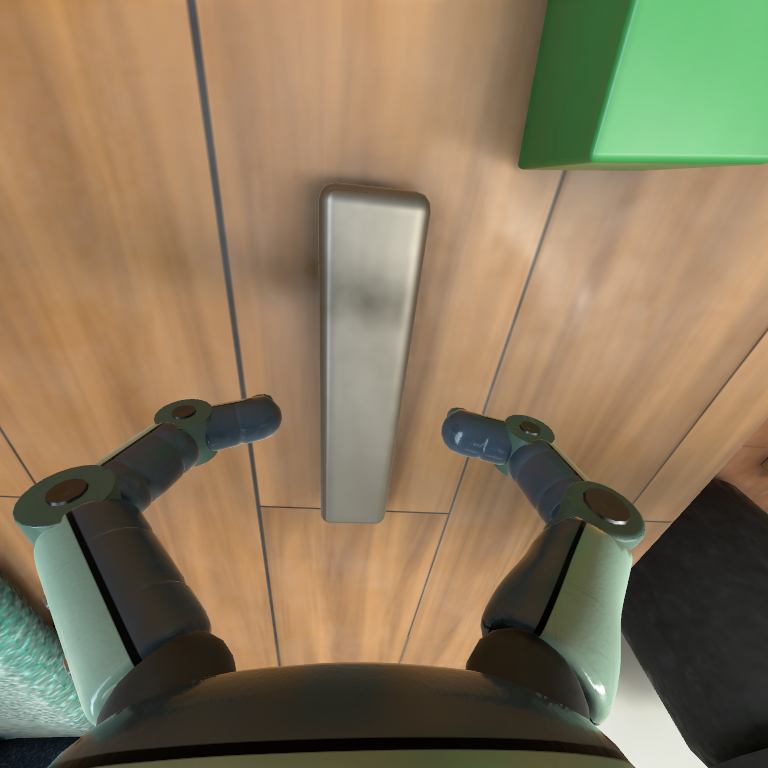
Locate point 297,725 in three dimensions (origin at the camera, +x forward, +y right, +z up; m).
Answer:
(0.025, -0.007, -0.026)

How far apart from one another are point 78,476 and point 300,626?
1.099ft

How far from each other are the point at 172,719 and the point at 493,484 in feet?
0.695

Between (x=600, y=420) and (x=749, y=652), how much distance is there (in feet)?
4.185

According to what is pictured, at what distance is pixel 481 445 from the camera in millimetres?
76

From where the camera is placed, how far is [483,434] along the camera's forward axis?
0.076 m

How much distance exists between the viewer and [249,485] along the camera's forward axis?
0.672 ft

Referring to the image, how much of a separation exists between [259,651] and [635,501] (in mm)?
373

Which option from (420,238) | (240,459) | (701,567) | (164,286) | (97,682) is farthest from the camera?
(701,567)

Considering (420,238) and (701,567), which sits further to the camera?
(701,567)

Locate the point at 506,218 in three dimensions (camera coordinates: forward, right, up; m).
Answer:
(0.131, 0.049, 0.067)

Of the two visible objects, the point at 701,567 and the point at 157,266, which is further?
the point at 701,567

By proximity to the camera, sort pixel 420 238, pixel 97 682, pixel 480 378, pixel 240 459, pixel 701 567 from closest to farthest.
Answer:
pixel 97 682, pixel 420 238, pixel 480 378, pixel 240 459, pixel 701 567

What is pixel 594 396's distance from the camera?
179 millimetres

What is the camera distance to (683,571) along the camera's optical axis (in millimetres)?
1034

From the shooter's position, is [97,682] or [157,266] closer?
[97,682]

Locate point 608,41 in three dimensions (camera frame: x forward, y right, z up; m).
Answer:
(0.075, 0.052, 0.079)

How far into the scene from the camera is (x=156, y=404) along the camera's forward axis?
0.170 m

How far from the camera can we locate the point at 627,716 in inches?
50.34

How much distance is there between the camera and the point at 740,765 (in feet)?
2.594

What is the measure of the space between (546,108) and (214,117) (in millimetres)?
109

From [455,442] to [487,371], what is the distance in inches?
3.93

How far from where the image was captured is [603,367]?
0.557ft
